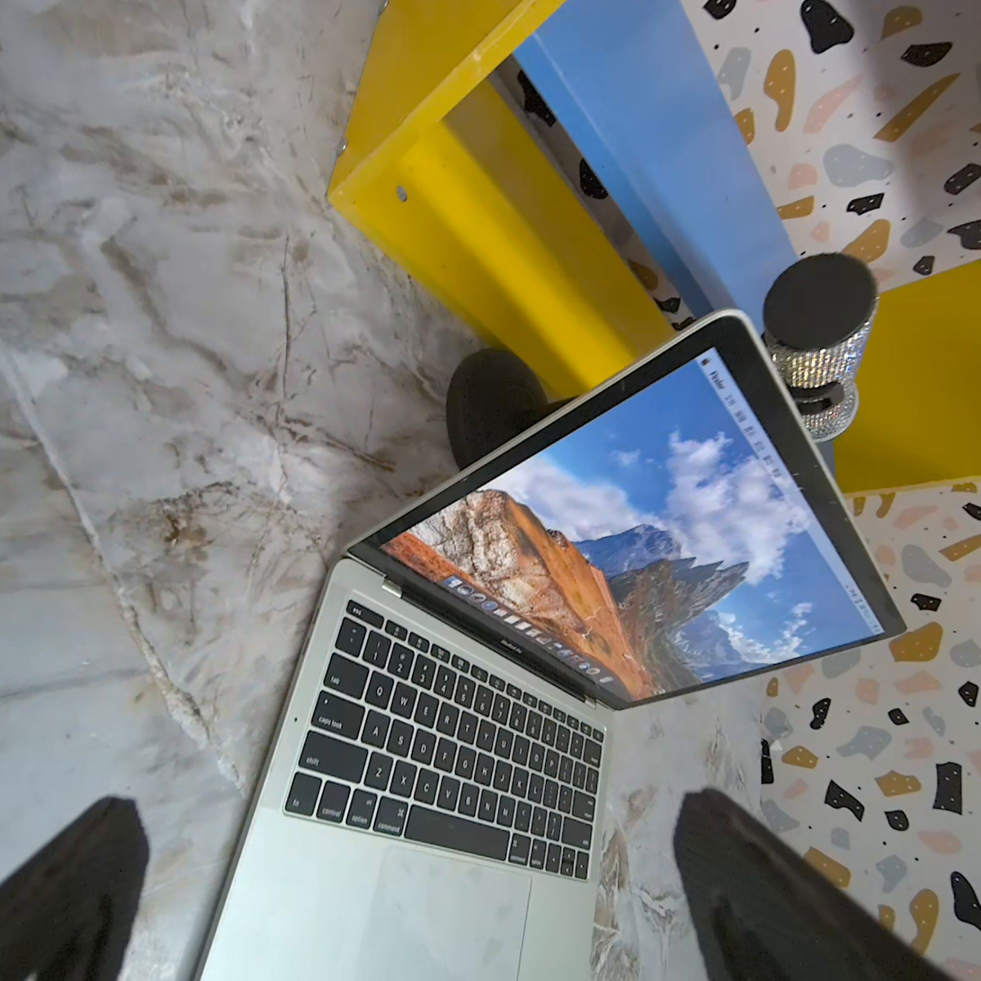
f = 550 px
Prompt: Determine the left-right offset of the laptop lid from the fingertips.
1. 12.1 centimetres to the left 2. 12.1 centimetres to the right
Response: 2

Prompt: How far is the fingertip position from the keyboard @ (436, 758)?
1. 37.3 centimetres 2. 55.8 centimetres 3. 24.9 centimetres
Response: 3

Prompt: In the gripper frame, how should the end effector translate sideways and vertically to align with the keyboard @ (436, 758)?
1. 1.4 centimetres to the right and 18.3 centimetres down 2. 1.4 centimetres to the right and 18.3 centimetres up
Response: 1

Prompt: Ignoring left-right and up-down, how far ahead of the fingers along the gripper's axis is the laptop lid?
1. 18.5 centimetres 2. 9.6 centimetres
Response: 1

